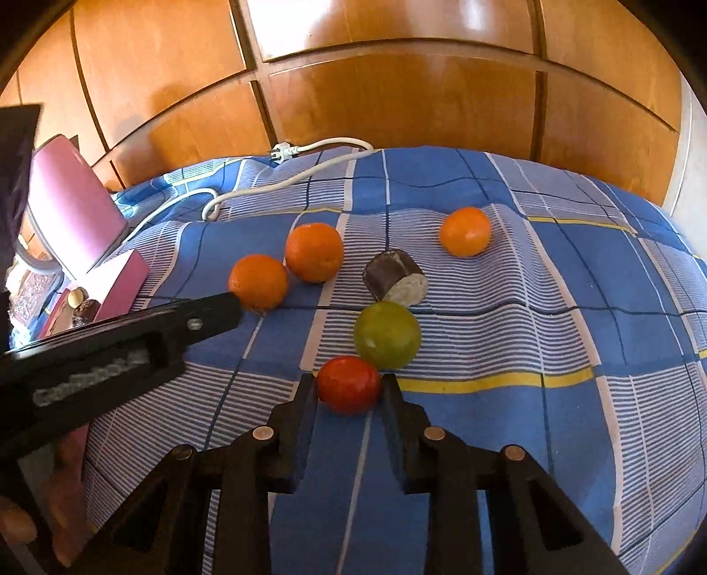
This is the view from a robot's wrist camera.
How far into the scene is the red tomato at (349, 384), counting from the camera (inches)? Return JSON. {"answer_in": 4.2}
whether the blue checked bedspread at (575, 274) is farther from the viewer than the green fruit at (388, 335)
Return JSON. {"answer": true}
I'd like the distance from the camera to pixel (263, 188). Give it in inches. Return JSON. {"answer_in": 8.4}
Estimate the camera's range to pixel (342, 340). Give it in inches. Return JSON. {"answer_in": 6.0}
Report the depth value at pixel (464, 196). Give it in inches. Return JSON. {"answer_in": 8.5}
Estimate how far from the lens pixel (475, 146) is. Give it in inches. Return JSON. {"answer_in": 11.9}
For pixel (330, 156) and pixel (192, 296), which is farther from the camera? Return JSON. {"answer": "pixel (330, 156)"}
